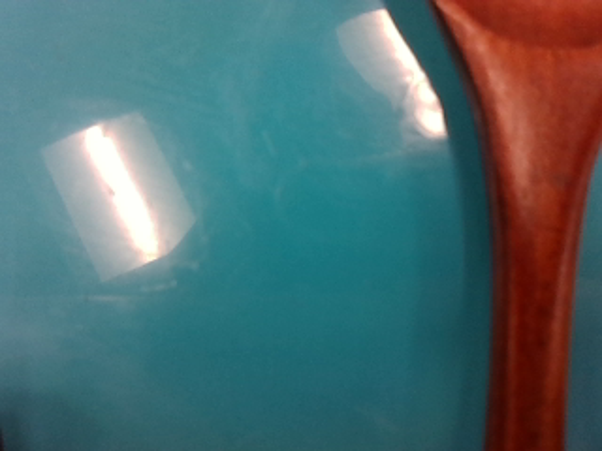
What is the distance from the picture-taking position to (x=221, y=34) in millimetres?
71

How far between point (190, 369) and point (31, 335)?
0.065 feet

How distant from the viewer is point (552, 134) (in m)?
0.062

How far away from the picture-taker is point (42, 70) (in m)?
0.071

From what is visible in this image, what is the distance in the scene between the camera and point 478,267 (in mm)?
70

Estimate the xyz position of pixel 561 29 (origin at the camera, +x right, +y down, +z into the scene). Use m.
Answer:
(0.027, -0.021, 0.062)

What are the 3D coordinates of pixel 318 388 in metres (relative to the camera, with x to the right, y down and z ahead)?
(0.001, 0.020, 0.070)

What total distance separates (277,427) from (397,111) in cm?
4.1

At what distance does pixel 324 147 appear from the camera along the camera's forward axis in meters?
0.071

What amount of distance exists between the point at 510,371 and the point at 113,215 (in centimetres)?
5.0

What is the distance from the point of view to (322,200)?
0.071m

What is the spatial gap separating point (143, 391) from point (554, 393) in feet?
0.154

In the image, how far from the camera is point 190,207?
0.232 ft

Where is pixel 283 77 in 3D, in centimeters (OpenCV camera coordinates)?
(-0.3, -1.8, 7.1)

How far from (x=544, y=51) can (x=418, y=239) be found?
25 millimetres

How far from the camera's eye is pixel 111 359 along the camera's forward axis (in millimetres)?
70

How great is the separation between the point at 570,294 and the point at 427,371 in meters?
0.019

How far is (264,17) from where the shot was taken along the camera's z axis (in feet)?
0.233
